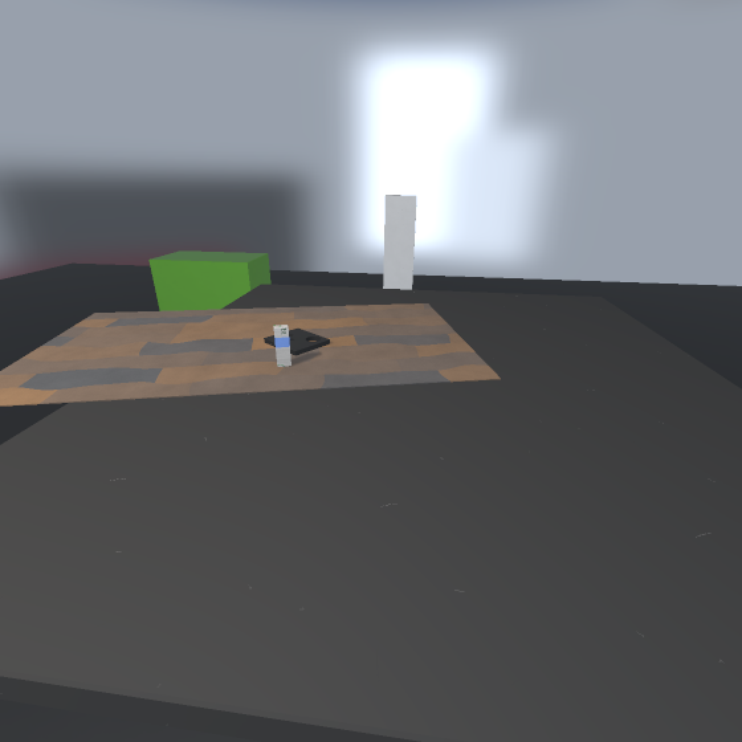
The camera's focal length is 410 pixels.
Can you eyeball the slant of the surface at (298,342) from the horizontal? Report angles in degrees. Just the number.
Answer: 1
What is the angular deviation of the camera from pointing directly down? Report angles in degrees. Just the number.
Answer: 65
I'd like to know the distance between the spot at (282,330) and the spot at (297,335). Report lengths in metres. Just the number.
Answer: 0.12
